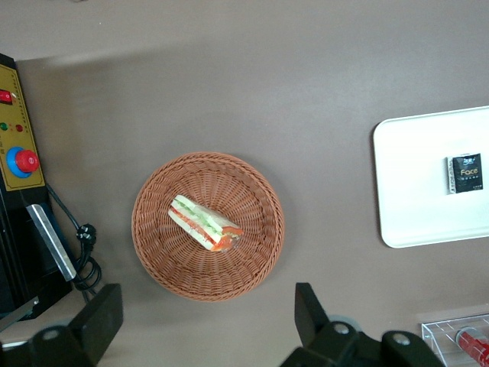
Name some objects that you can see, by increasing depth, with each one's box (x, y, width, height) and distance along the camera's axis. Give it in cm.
wrapped sandwich: [168, 195, 75, 57]; 52.5 cm
black yellow control box: [0, 64, 44, 127]; 53.8 cm
small black box: [447, 154, 36, 39]; 57.3 cm
brown wicker basket: [132, 152, 152, 149]; 60.2 cm
white tray: [374, 106, 115, 142]; 61.0 cm
clear plastic container: [421, 314, 68, 53]; 64.3 cm

